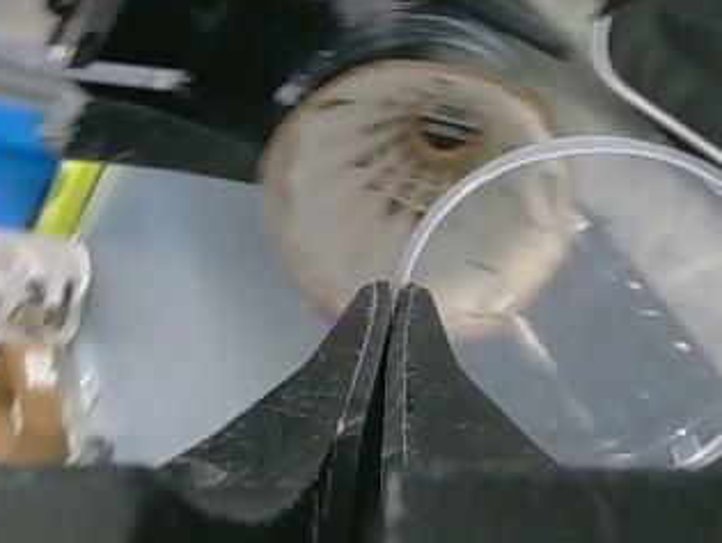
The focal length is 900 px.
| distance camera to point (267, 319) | 671 millimetres. |
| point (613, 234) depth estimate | 151 millimetres. |
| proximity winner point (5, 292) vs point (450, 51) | Point (450, 51). |
